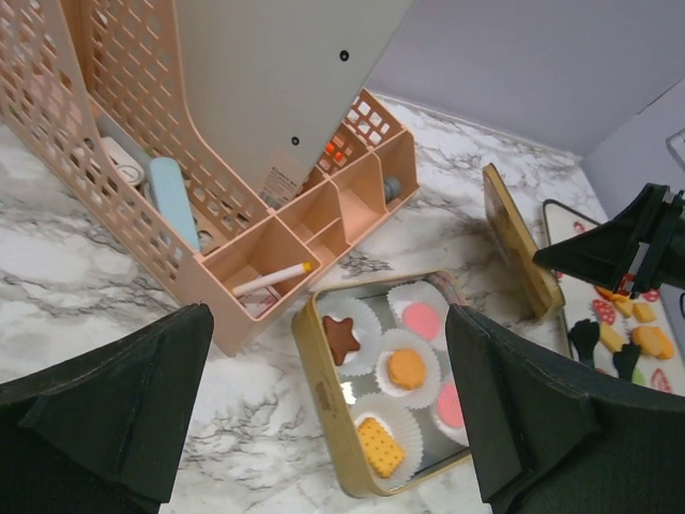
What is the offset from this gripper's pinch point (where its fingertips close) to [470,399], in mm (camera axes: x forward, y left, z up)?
(-26, -43, -22)

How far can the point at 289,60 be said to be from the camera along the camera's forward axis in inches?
13.54

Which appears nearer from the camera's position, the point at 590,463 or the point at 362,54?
the point at 590,463

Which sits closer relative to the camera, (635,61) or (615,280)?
(615,280)

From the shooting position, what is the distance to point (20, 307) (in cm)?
32.5

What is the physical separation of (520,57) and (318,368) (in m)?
0.614

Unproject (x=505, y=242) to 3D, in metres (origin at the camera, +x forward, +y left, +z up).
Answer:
(0.536, -0.204, 0.025)

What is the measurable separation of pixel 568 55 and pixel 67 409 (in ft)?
2.741

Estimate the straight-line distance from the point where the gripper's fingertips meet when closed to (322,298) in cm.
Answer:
26.0

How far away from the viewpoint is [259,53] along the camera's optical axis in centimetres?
34.8

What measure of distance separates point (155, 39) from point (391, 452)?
40.1 centimetres

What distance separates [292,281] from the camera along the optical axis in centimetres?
38.4

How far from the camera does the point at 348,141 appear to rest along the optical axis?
0.477 m

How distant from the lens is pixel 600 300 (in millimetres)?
674

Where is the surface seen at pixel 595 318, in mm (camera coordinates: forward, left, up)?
(643, -386, -87)

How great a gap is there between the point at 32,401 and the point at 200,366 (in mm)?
75

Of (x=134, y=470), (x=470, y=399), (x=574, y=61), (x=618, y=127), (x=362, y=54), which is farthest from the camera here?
(x=618, y=127)

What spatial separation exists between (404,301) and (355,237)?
0.091 metres

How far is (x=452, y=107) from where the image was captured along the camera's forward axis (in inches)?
29.86

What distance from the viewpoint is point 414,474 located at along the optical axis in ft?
1.198

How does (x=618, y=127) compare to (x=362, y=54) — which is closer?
(x=362, y=54)

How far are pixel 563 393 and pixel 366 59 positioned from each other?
31.4 cm

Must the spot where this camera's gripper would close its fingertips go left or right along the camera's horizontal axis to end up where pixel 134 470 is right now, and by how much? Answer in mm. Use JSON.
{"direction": "left", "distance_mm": 42}

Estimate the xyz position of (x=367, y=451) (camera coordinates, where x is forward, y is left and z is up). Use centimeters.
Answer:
(37.2, -1.9, -16.8)

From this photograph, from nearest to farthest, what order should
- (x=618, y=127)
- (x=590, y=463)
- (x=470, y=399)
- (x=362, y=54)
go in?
(x=590, y=463) → (x=470, y=399) → (x=362, y=54) → (x=618, y=127)

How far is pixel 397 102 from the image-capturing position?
0.709m

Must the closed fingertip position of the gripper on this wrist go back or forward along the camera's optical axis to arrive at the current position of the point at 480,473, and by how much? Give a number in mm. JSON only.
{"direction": "back", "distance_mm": 34}
